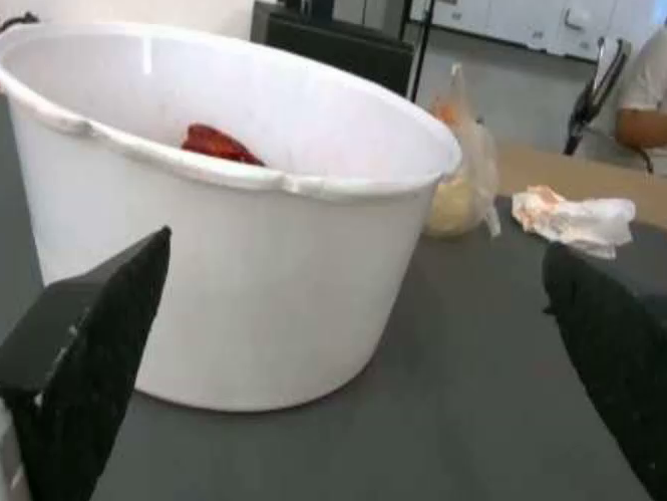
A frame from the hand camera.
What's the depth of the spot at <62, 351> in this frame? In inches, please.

The estimated depth of the spot at <62, 351> from the camera is 3.1 in.

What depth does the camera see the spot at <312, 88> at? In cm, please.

The spot at <312, 88> appears at a camera distance of 33.0 cm.

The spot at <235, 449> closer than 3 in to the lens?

No

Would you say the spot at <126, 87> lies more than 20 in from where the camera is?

No

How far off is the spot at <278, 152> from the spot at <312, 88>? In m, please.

A straight line from the spot at <312, 88> to the spot at <278, 152> would be 0.039 m long.

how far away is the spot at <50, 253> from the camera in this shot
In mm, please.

The spot at <50, 253> is at a depth of 189 mm.

